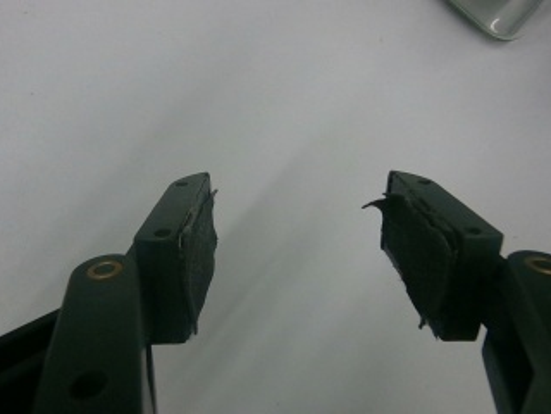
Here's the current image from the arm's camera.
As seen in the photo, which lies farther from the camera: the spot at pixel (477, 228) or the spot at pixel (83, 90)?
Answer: The farther one is the spot at pixel (83, 90).
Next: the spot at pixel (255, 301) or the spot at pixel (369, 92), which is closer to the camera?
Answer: Pretty sure it's the spot at pixel (255, 301).
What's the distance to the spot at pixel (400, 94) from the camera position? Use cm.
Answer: 19.2 cm, roughly.
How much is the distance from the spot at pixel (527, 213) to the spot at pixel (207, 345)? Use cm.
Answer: It's about 16.9 cm.
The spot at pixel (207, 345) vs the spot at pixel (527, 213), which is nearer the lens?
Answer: It looks like the spot at pixel (207, 345) is nearer.
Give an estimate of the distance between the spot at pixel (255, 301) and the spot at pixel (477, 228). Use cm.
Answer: Roughly 10.4 cm in a straight line.
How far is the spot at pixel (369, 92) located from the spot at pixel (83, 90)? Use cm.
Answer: approx 13.6 cm
